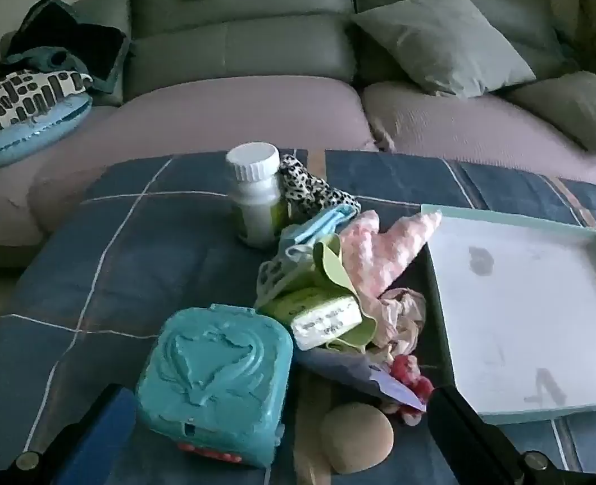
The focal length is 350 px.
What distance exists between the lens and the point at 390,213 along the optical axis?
15.46 inches

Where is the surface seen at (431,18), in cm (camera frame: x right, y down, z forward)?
(37.3, -63.5, 76.4)

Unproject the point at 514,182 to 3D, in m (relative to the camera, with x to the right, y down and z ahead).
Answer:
(0.342, -0.105, 0.466)

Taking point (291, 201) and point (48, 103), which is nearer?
point (291, 201)

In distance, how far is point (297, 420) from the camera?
0.722 feet

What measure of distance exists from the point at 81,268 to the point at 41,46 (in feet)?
3.22

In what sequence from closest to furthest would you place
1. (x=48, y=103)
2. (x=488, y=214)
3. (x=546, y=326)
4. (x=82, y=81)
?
(x=546, y=326)
(x=488, y=214)
(x=48, y=103)
(x=82, y=81)

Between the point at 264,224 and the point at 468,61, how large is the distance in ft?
2.56

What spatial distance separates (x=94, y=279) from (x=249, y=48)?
89.3cm

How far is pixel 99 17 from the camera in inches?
36.95

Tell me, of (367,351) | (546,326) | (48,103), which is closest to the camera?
(367,351)

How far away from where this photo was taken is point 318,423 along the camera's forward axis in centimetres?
21.6

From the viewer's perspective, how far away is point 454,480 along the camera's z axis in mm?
175

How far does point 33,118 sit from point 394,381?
100.6 cm

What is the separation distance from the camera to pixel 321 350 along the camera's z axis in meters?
0.20

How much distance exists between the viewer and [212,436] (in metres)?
0.15

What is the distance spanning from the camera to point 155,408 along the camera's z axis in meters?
0.15

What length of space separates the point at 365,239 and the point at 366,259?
0.80 inches

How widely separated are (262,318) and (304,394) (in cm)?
8.1

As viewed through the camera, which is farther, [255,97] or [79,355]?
[255,97]

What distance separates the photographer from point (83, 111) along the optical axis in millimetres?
829

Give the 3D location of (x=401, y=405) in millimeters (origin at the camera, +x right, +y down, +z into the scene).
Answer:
(73, 110, 210)
